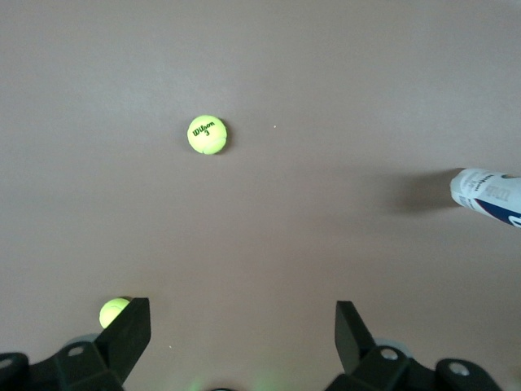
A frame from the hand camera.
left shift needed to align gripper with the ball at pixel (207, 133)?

Yep.

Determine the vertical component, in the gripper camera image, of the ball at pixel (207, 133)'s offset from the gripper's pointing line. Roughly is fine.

14 centimeters up.

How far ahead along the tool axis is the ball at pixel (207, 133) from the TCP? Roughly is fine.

39 centimeters.

